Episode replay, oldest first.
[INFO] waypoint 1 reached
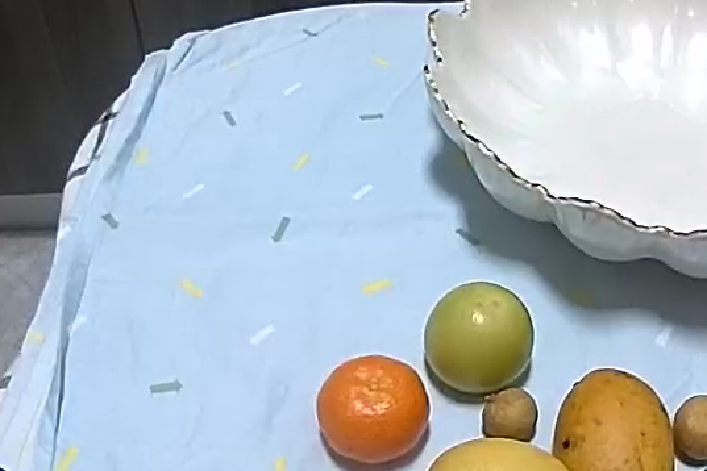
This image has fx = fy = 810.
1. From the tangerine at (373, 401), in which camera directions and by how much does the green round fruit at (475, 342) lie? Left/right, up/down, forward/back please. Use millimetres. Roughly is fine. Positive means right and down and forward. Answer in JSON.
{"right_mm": 43, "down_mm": -21, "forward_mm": 18}
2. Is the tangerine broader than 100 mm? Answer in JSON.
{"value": false}
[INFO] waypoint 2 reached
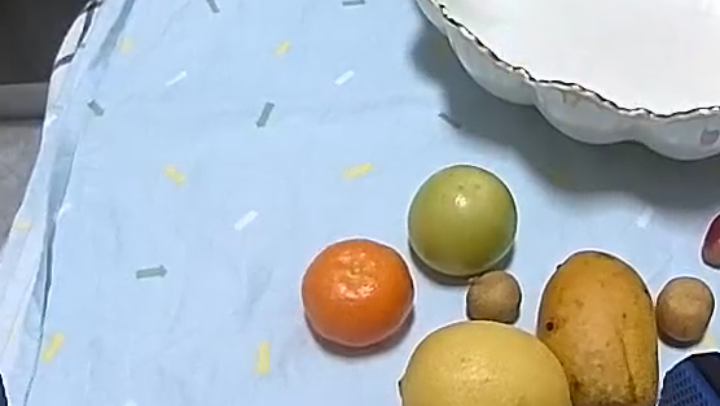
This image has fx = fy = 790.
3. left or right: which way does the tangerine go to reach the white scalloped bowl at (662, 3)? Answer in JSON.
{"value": "right"}
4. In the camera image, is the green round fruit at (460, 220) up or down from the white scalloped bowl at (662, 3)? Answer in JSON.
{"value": "down"}
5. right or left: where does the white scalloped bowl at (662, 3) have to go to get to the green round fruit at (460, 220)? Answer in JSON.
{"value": "left"}
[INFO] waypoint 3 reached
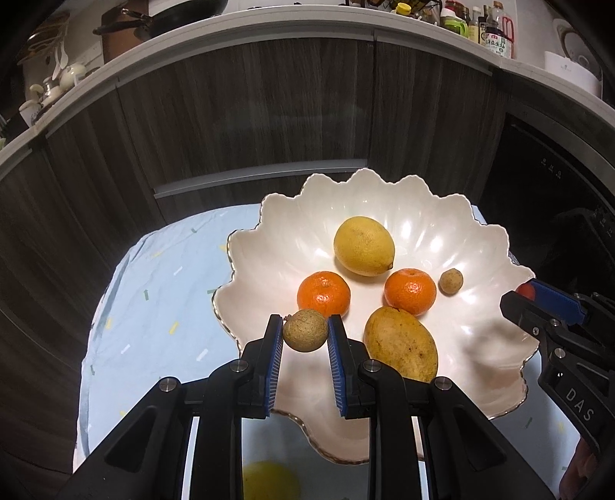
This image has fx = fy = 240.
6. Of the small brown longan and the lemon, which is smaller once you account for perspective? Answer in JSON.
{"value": "small brown longan"}
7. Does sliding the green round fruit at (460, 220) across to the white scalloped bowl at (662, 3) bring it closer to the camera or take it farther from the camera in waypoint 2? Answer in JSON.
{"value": "farther"}
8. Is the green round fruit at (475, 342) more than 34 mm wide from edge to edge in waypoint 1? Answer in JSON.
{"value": true}
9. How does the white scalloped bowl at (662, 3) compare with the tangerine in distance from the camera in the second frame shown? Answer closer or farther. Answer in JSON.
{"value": "farther"}
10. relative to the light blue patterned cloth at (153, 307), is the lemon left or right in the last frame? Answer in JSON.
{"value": "right"}
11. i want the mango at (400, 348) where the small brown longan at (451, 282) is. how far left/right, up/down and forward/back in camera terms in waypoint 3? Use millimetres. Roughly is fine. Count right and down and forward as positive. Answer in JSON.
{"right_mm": 77, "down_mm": -41, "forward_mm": 50}
